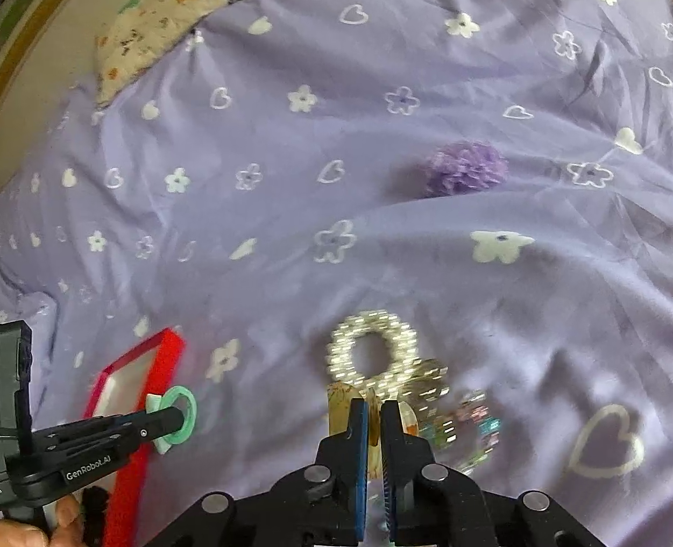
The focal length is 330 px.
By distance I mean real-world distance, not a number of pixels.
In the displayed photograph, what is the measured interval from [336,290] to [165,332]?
0.698 ft

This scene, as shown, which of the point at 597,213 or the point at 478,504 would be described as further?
the point at 597,213

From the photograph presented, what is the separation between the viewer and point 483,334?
0.542ft

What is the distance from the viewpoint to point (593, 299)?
13.7cm

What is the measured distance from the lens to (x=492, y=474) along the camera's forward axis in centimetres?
11.5

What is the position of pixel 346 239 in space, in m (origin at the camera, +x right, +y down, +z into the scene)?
(0.009, -0.029, 0.285)

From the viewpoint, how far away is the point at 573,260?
15.5 cm

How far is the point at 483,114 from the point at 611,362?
0.340m

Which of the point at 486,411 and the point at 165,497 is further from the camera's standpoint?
the point at 165,497

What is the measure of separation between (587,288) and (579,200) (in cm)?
10.1

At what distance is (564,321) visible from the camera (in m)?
0.143

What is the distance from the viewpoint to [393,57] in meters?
0.362

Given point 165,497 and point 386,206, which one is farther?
point 386,206

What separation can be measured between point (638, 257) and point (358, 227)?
22.1 centimetres

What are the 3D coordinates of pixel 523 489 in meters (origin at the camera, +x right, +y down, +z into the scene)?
(0.079, 0.090, 0.102)

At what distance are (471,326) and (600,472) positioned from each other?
10.6 centimetres

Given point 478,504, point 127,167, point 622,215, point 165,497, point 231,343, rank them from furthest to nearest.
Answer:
point 127,167 > point 231,343 > point 165,497 > point 622,215 > point 478,504

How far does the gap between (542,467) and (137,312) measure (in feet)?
1.880

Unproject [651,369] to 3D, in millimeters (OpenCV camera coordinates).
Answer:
(152, 40, 101)

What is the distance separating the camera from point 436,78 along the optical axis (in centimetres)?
35.9

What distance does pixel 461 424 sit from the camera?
0.141 metres

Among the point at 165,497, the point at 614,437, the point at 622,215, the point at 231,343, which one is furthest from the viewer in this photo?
the point at 231,343

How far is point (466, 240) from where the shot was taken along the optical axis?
21.7 centimetres
